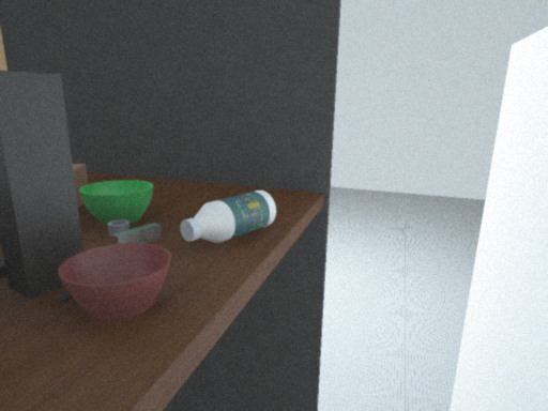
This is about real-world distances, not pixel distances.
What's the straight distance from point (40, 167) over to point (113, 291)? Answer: 0.157 m
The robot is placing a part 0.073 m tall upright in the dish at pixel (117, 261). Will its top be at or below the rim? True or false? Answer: False
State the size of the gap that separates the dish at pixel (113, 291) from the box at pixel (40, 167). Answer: 0.032 m
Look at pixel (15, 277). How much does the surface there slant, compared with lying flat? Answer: 90 deg
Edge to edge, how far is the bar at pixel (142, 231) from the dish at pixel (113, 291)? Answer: 0.103 m
